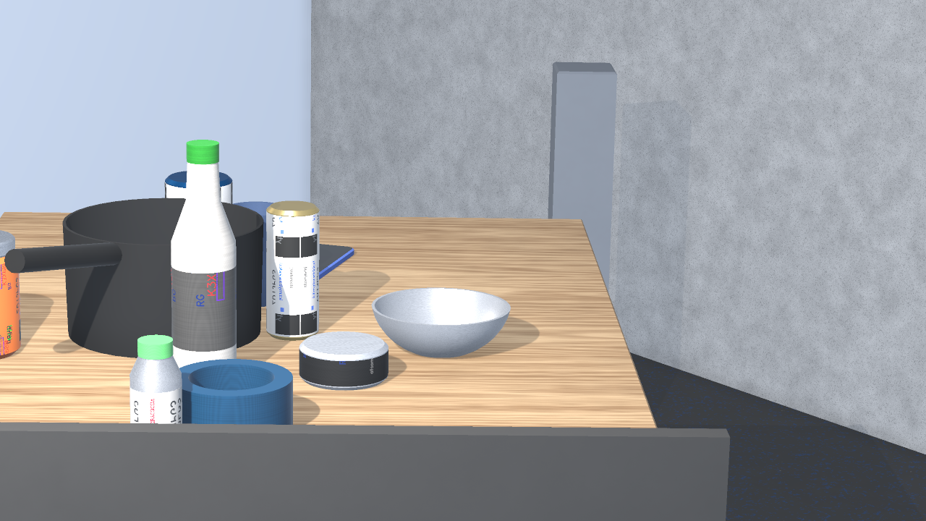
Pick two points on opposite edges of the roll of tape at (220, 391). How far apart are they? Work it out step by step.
Physical size: about 9.6 cm
Edge pixels: (182, 391), (292, 391)
Apparent size = 292 - 182 = 110 px
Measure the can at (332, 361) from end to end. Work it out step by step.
Physical size: about 8.4 cm
Edge pixels: (299, 361), (388, 361)
Apparent size = 388 - 299 = 89 px
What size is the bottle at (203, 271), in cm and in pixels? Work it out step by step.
Physical size: about 20.5 cm
Edge pixels: (202, 139), (204, 360)
Apparent size = sqrt((204 - 202)^2 + (360 - 139)^2) = 221 px
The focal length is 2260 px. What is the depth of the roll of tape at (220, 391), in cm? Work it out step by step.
Distance from the camera = focal length * physical size / apparent size = 2260 * 9.6 / 110 = 197.2 cm
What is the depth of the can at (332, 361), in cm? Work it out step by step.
Distance from the camera = focal length * physical size / apparent size = 2260 * 8.4 / 89 = 213.3 cm
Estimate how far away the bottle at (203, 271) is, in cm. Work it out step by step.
Distance from the camera = focal length * physical size / apparent size = 2260 * 20.5 / 221 = 209.6 cm
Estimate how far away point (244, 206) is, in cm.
241.1
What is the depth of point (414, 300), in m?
2.302
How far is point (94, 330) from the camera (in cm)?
221.6
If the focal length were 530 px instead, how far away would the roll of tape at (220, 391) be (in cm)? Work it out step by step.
Distance from the camera = focal length * physical size / apparent size = 530 * 9.6 / 110 = 46.3 cm
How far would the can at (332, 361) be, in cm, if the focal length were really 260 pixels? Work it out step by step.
Distance from the camera = focal length * physical size / apparent size = 260 * 8.4 / 89 = 24.5 cm
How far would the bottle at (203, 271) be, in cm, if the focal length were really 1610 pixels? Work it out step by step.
Distance from the camera = focal length * physical size / apparent size = 1610 * 20.5 / 221 = 149.3 cm
